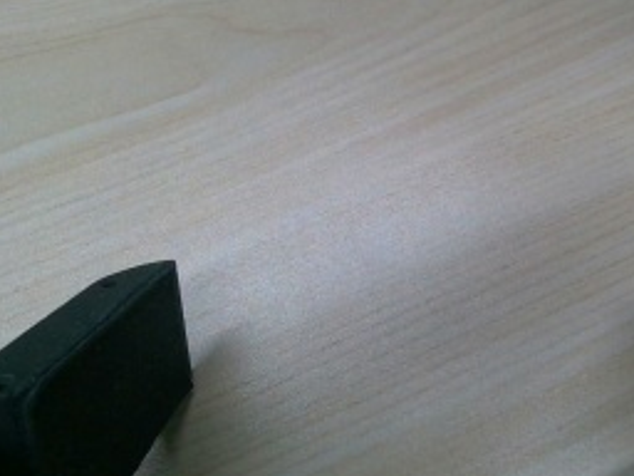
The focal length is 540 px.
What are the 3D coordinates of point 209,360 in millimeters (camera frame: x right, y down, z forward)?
(-16, 19, 87)

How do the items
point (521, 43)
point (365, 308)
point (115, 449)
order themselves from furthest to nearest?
1. point (521, 43)
2. point (365, 308)
3. point (115, 449)

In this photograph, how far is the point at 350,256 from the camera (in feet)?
0.300

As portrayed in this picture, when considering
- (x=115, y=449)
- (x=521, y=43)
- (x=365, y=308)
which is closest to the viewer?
(x=115, y=449)

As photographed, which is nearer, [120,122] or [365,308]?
[365,308]

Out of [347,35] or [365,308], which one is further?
[347,35]

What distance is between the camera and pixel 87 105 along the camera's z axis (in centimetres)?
11.4

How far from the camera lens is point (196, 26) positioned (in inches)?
4.83

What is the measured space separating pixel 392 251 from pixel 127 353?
1.75 inches

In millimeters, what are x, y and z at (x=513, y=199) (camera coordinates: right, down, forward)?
(35, -7, 92)

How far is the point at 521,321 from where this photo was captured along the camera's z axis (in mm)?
82

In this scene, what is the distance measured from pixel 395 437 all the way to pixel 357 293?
0.077ft

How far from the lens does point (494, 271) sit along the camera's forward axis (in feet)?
0.284

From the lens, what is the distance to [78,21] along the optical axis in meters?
0.127

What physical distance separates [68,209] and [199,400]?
4.5cm

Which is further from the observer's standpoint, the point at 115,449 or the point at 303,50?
the point at 303,50

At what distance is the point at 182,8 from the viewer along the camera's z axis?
0.414 ft

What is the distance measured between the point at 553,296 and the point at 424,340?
0.074 feet

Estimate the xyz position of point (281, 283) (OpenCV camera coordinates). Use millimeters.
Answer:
(-6, 8, 91)

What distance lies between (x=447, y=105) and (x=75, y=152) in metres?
0.071

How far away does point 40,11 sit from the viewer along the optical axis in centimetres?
13.0

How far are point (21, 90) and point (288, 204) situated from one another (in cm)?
6.2

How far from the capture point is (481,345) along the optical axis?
8.1 cm
